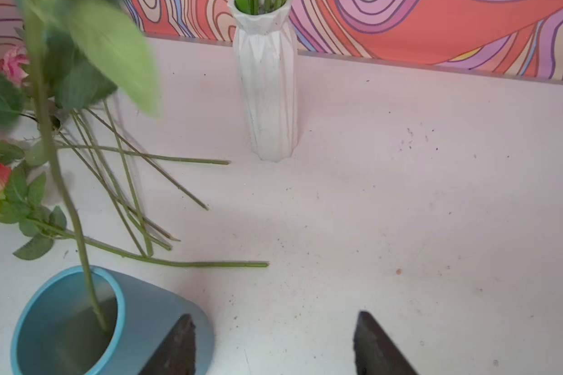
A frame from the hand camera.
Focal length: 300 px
How far forward must the end effector still travel before its fingertips come level with the smooth matte blue vase near (58,341)?

about 8.2 centimeters

Sighting down the gripper, is the white vase near (264,40) within 2 centimeters of that line? Yes or no?

no

Forward distance along the gripper's axis, fingertips to the white vase near (264,40)?

about 30.3 centimeters

left/right distance from the fingertips to the smooth matte blue vase near (58,341)

16.0 centimeters to the left

Up or down relative to the camera picture to get the arm pointing at the smooth matte blue vase near (58,341)?

down

